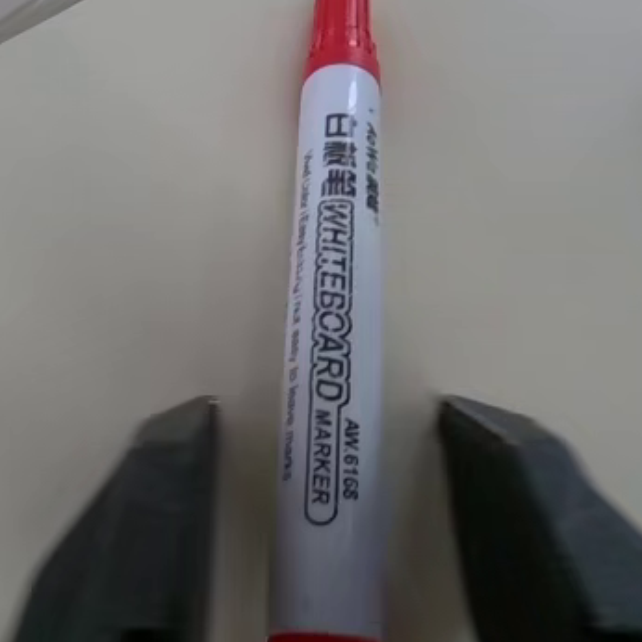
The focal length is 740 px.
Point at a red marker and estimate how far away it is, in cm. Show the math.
Position in the image: (327, 366)
Edges: (286, 331), (380, 335)
Apparent size = sqrt((380 - 286)^2 + (335 - 331)^2) = 94 px
Real size: about 1.4 cm
Distance from the camera = focal length * real size / apparent size = 740 * 1.4 / 94 = 11.0 cm
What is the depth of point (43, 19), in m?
0.143
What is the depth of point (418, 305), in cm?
10.6
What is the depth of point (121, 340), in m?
0.107
